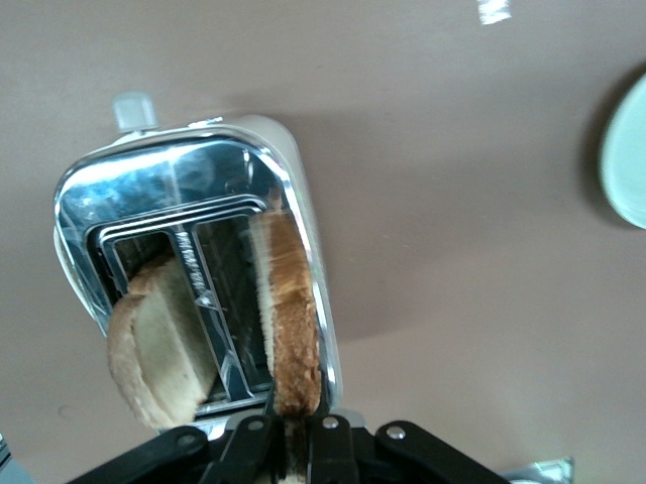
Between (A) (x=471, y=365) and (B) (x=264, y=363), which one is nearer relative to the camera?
(B) (x=264, y=363)

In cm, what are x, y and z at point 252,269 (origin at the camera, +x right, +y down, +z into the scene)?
(-5.4, 1.7, 28.7)

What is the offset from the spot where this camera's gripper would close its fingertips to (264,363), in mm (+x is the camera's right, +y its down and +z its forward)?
(-38, 29, 141)

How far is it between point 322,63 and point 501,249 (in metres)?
0.29

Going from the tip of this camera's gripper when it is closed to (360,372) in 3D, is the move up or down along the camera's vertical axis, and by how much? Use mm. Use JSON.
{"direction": "down", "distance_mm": 104}

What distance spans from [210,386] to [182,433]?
0.615 feet

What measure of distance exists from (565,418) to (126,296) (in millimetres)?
621

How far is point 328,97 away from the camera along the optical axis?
0.39 m

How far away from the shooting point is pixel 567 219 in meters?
0.46

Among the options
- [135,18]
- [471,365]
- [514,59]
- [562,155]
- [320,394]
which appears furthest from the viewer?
[471,365]

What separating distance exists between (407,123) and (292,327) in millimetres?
332

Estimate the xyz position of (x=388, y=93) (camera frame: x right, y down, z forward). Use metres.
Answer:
(0.062, -0.154, 0.392)

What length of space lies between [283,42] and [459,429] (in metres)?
0.55

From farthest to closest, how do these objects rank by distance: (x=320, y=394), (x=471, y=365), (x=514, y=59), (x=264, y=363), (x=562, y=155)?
(x=471, y=365) → (x=562, y=155) → (x=514, y=59) → (x=264, y=363) → (x=320, y=394)

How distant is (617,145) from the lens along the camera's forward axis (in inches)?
16.38

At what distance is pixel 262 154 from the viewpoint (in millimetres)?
229

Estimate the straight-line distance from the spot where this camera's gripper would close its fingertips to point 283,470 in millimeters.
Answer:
43

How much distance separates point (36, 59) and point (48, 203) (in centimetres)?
13.7

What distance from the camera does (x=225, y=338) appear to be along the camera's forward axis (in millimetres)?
270

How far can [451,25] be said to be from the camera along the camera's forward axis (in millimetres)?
374

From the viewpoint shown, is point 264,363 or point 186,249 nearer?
point 186,249

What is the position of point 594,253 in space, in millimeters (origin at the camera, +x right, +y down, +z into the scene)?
(328, 9, 475)

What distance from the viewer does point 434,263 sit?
46.4cm

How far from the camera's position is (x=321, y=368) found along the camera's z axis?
15.0 centimetres

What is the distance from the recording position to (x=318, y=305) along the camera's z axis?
0.20 m

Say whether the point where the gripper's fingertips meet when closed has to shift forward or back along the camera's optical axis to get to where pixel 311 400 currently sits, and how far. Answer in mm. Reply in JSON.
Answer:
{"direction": "back", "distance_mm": 39}
